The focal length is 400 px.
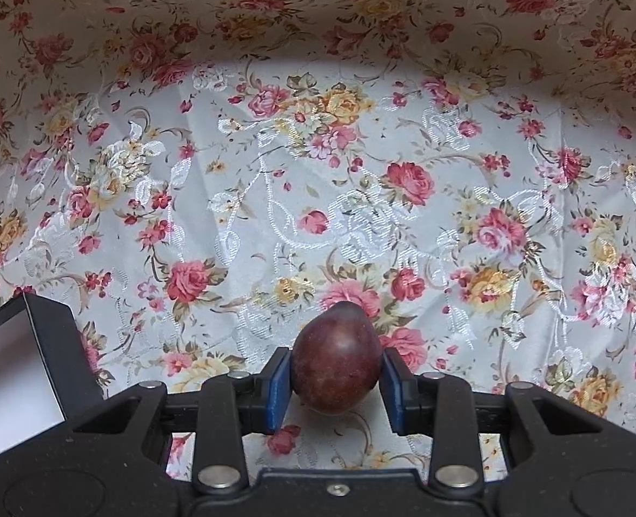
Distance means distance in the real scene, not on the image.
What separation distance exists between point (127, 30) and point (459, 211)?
250 millimetres

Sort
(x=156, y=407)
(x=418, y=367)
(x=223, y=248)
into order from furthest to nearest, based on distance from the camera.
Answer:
(x=223, y=248)
(x=418, y=367)
(x=156, y=407)

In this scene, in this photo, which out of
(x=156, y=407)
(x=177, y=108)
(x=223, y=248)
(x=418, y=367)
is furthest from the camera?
(x=177, y=108)

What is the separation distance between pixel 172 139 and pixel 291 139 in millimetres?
72

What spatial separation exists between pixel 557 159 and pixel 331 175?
0.448 ft

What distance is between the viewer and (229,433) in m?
0.074

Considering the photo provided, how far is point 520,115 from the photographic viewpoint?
21.9 cm

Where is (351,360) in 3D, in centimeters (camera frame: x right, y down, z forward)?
(1.1, 3.3, 12.9)

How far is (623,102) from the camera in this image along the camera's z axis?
0.712 ft

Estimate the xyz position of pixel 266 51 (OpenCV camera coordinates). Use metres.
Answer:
(-0.035, -0.135, 0.240)

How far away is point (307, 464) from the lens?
0.547 ft

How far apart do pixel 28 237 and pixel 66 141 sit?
0.235 feet

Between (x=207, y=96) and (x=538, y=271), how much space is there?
0.710ft

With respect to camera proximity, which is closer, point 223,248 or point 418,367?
point 418,367

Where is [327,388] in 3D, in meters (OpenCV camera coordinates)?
(0.003, 0.043, 0.129)

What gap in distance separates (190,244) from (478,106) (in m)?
0.186

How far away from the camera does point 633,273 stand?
0.614 ft

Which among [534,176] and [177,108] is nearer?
[534,176]

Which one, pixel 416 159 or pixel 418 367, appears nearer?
pixel 418 367

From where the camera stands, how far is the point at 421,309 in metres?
0.186

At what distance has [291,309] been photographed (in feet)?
0.617

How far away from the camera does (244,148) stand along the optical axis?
21.6cm

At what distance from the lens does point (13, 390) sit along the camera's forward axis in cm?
17.2
